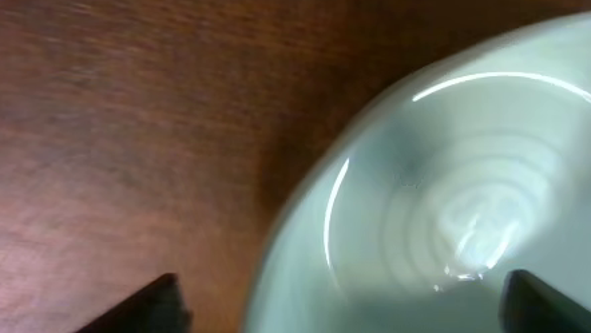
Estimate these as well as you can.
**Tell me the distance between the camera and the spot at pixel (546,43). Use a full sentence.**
From the lens, the spot at pixel (546,43) is about 9.5 centimeters away.

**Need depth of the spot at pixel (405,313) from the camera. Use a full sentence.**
The estimated depth of the spot at pixel (405,313) from the camera is 12.8 centimeters.

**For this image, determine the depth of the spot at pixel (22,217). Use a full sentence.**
The spot at pixel (22,217) is at a depth of 12.4 centimeters.

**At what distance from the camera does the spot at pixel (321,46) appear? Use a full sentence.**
Seen from the camera, the spot at pixel (321,46) lies at a depth of 10.3 centimeters.

